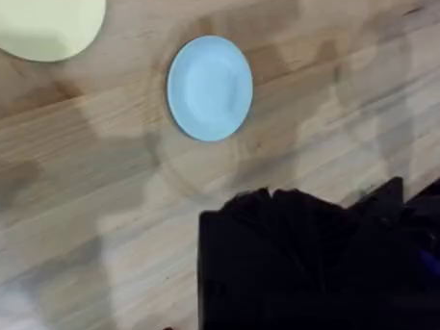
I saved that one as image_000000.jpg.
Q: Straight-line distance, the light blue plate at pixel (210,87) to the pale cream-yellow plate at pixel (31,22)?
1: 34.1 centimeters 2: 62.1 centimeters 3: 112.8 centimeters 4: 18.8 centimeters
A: 4
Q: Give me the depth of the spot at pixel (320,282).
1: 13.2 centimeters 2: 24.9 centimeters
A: 1
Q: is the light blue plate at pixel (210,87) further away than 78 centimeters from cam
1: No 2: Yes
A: 1
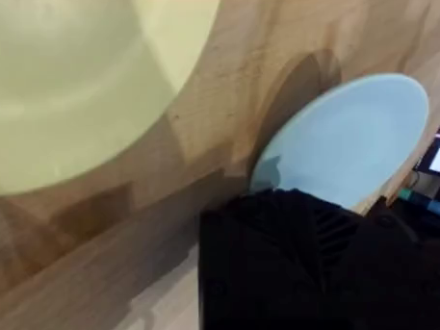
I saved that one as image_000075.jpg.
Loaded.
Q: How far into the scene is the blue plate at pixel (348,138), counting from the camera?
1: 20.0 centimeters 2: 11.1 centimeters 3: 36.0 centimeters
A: 1
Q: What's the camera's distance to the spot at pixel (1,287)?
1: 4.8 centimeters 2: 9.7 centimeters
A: 2
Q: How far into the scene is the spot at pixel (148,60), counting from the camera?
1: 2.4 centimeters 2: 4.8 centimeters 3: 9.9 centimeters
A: 3
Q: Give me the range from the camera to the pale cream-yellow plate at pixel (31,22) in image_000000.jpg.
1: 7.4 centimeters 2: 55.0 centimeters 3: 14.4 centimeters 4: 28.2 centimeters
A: 4
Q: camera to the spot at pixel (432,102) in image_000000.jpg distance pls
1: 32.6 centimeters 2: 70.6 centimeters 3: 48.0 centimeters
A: 2
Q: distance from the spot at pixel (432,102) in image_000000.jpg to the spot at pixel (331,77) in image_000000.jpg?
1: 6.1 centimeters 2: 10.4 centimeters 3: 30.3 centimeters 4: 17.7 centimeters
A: 3
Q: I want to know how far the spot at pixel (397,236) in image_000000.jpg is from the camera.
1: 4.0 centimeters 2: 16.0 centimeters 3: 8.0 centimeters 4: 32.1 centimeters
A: 2
